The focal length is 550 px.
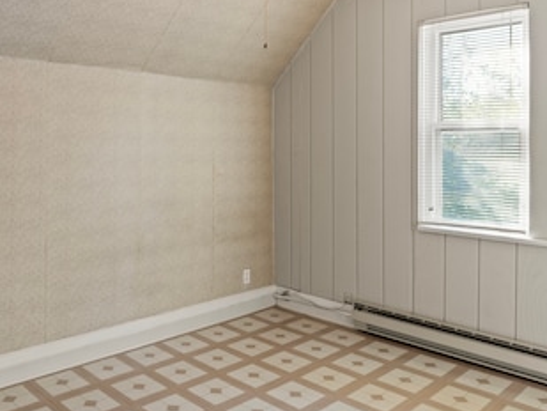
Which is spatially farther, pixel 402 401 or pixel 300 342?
pixel 300 342

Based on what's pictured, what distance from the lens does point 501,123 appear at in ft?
12.3

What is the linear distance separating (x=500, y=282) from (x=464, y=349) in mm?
491

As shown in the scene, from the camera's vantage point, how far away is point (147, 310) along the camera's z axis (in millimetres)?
4008

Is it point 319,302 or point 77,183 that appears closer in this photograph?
point 77,183

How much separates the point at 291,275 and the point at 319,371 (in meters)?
1.34

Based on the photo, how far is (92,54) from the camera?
3432 millimetres

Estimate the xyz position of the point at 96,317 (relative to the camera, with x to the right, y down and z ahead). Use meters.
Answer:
(-1.21, 0.76, 3.65)

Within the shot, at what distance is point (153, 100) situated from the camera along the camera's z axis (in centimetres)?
395

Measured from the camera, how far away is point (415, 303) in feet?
13.6

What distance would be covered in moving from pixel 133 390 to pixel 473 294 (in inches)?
88.6

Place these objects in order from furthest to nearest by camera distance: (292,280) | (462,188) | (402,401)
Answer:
(292,280), (462,188), (402,401)

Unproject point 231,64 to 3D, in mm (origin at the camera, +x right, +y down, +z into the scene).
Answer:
(-350, -1124, 4334)

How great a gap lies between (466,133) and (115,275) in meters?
2.56

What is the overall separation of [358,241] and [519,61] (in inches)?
64.6

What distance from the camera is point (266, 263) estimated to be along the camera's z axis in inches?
195

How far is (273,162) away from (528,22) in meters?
2.19

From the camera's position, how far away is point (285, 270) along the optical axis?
4918 mm

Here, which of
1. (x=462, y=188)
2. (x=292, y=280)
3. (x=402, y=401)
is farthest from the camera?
(x=292, y=280)

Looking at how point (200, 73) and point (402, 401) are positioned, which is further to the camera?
point (200, 73)

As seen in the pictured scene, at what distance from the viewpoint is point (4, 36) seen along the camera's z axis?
9.57 ft

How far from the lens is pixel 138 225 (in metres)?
3.91

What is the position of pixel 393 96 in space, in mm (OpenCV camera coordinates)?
(840, -794, 4127)
